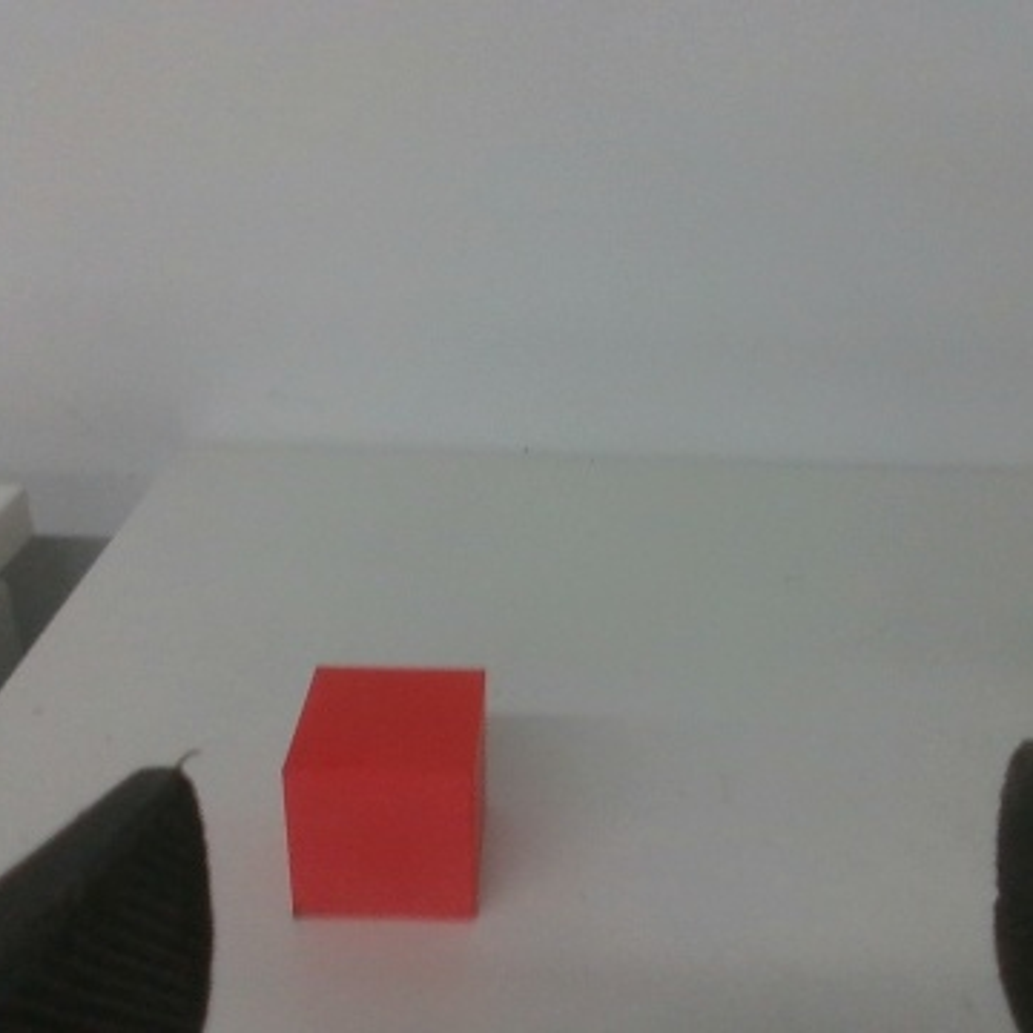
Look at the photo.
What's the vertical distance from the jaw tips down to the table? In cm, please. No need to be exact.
I'd estimate 18 centimetres.
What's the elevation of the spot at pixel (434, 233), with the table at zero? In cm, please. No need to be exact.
Its height is 11 centimetres.
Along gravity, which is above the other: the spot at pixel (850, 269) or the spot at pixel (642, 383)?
The spot at pixel (850, 269) is higher.
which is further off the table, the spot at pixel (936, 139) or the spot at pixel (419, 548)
It's the spot at pixel (936, 139).
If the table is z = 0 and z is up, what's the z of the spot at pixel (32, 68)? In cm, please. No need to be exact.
Its height is 18 centimetres.
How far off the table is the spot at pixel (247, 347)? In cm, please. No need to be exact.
It's 5 centimetres up.
